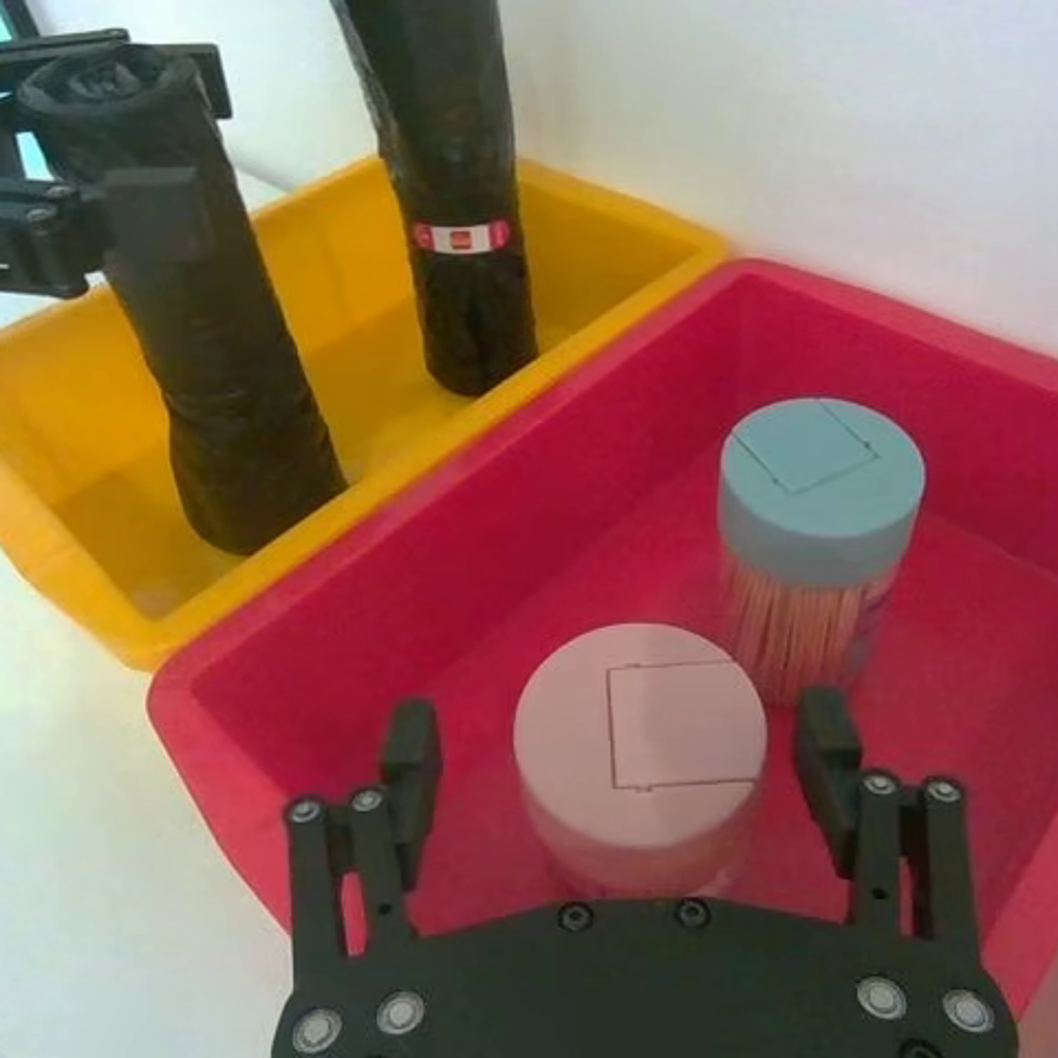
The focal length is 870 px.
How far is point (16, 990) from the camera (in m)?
0.216
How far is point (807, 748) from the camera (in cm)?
16.5
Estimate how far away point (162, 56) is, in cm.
21.4
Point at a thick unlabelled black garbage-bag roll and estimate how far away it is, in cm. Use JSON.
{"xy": [113, 109], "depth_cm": 19.8}
